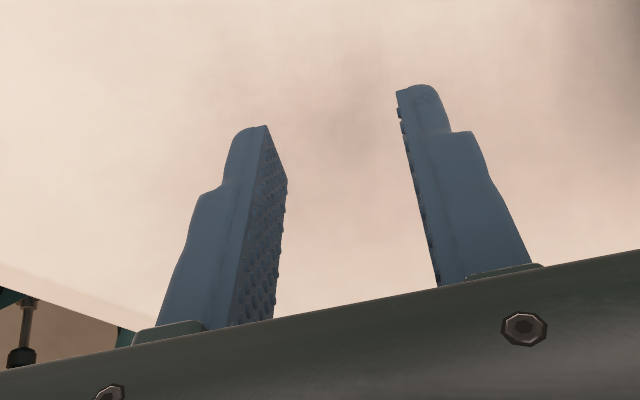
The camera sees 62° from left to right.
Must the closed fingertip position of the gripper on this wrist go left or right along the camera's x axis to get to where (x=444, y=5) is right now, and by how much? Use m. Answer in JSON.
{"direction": "right", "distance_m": 0.032}

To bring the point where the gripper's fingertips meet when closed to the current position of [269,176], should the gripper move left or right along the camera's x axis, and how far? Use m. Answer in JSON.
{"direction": "left", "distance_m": 0.018}

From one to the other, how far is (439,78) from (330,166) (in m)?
0.048

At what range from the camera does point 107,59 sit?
6.66 inches

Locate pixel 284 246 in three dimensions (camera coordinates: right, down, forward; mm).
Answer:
(-14, 19, 214)

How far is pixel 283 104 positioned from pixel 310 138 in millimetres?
16

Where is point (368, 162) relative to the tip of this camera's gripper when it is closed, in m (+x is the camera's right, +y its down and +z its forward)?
(0.012, 0.004, 0.039)

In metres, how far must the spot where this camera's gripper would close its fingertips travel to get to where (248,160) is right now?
0.030

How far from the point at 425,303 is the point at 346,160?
0.422 ft

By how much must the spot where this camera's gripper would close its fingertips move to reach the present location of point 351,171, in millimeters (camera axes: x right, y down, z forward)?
(6, 7, 41)

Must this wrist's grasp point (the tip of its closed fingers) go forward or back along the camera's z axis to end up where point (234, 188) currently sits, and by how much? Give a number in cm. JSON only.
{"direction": "back", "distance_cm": 2.8}

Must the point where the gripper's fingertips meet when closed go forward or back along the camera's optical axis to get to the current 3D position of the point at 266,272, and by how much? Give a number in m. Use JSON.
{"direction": "back", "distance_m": 0.033}

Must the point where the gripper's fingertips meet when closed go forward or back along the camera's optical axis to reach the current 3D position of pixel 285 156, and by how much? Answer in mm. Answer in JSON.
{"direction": "forward", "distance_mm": 38}

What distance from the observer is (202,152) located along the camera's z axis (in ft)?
0.619

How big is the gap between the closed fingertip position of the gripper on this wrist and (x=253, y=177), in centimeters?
3.5

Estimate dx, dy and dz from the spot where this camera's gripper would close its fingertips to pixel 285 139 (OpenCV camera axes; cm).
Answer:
(-1.7, -0.3, 3.4)

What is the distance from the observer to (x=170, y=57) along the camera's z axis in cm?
16.8

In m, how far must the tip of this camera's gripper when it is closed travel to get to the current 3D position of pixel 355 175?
0.044

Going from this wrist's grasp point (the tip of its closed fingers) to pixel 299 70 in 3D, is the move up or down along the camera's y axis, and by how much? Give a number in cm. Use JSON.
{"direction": "up", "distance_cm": 2.4}

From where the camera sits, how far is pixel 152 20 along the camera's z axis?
0.162m
